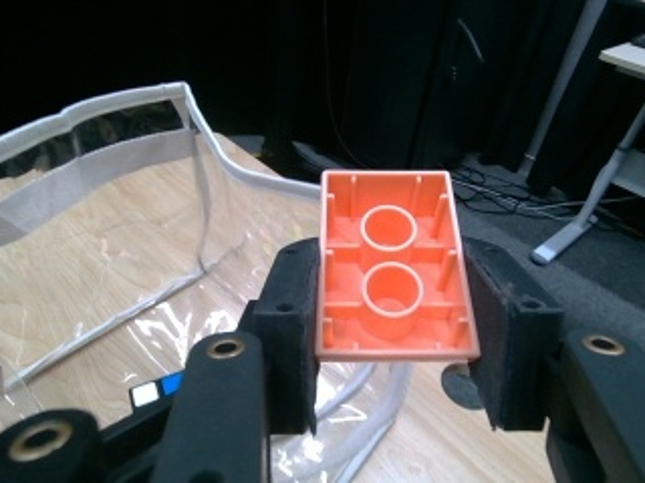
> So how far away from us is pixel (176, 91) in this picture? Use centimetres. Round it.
32 centimetres
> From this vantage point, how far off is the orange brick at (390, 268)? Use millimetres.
93 millimetres
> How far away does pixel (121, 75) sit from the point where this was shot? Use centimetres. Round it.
127 centimetres
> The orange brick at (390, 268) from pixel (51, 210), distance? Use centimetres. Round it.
27 centimetres
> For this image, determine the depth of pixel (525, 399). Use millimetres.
72 millimetres
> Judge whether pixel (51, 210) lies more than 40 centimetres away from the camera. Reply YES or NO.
NO
